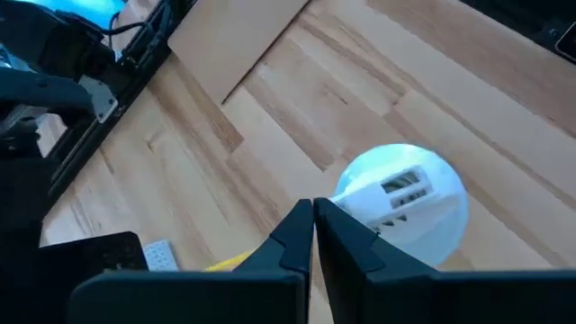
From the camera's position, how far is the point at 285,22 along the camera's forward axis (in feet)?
1.245

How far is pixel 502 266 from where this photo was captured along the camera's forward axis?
0.253m

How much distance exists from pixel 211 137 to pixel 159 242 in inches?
6.41

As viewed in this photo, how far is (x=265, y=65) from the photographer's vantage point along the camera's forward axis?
0.386 metres

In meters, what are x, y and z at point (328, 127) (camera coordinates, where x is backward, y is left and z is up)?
(-0.337, -0.044, 0.043)

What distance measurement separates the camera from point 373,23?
332 millimetres

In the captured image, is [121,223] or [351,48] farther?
[121,223]

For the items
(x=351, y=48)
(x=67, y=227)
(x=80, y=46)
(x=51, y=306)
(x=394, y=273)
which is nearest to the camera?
(x=394, y=273)

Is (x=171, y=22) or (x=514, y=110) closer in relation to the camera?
(x=514, y=110)

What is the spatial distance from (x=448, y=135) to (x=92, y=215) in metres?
0.547

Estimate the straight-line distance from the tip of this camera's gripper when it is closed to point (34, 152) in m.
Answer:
0.193

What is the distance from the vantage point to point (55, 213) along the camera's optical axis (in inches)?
21.13

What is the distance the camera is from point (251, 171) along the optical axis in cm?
37.2

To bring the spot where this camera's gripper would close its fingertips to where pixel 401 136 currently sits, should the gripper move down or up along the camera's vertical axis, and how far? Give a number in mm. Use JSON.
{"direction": "up", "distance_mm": 48}

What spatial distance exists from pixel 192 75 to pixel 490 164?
399mm

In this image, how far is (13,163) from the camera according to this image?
6.96 inches

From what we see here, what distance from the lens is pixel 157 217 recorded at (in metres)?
0.428

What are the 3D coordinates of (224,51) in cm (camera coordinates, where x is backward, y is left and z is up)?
(-41.3, 9.3, 16.0)

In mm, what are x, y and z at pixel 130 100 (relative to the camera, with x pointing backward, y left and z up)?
(-483, 266, 107)

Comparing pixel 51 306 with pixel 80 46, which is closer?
pixel 51 306

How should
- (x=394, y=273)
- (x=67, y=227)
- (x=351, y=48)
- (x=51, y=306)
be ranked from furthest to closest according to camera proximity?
1. (x=67, y=227)
2. (x=351, y=48)
3. (x=51, y=306)
4. (x=394, y=273)

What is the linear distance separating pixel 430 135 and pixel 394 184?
208mm

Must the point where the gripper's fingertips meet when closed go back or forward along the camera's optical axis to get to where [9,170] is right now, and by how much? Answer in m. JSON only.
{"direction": "forward", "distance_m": 0.065}

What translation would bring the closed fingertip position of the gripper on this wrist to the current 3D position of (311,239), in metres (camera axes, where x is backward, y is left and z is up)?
(0.036, 0.005, 0.000)

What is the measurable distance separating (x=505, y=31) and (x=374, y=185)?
272 millimetres

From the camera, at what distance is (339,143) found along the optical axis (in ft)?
1.079

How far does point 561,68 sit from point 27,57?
57.4 centimetres
